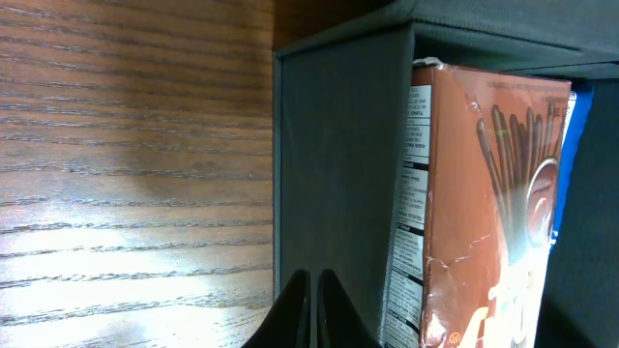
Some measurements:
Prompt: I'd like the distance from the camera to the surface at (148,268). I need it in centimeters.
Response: ~13.6 cm

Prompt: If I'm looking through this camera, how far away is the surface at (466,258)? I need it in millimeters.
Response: ~84 mm

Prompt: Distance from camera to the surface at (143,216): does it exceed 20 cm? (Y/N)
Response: N

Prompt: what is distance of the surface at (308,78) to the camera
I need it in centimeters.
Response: ~11.5 cm

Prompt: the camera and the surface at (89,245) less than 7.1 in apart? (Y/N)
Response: Y

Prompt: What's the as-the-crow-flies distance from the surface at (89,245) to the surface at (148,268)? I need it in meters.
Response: ~0.025 m

